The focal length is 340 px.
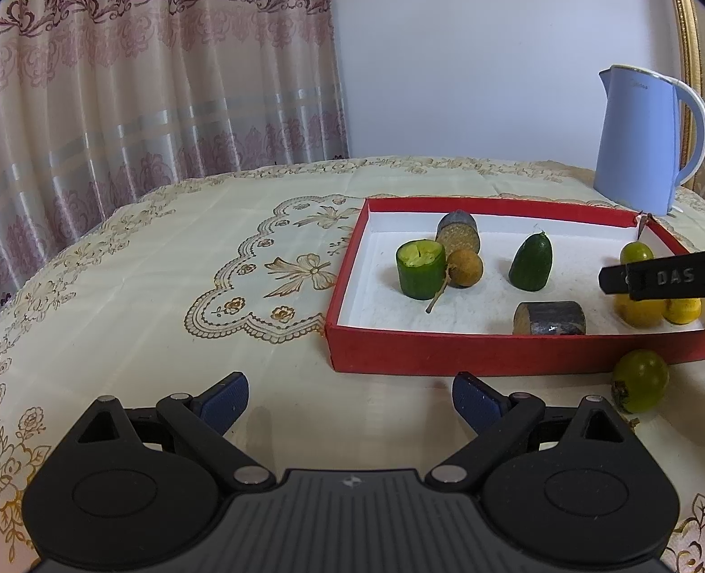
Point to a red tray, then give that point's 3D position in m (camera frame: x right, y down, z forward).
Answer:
(489,351), at (0.066, 0.031, 0.152)

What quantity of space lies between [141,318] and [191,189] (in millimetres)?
401

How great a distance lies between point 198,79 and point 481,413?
103.9 cm

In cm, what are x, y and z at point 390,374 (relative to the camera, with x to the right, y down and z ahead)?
(2.0, 4.6, 17.4)

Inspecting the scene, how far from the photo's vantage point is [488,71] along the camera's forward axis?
904 millimetres

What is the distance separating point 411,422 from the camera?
5.86 inches

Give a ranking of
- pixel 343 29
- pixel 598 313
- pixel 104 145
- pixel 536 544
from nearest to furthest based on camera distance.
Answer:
1. pixel 536 544
2. pixel 598 313
3. pixel 104 145
4. pixel 343 29

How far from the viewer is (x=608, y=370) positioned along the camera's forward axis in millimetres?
148

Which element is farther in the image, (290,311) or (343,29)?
(343,29)

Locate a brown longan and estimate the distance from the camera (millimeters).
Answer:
(464, 268), 220 millimeters

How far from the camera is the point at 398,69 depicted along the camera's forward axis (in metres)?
1.045

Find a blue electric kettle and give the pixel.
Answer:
(644,139)

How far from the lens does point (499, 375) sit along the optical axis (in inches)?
6.39

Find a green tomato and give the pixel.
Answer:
(639, 385)

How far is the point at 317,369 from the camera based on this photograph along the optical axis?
0.605ft

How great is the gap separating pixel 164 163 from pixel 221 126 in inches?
8.31

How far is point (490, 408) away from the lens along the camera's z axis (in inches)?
3.96

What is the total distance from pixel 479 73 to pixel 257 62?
73.3 cm

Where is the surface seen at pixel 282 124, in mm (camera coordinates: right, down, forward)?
(-245, -571, 1076)

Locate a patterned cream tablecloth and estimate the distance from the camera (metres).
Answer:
(174,265), 0.311 metres

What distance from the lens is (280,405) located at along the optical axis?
16.3 cm
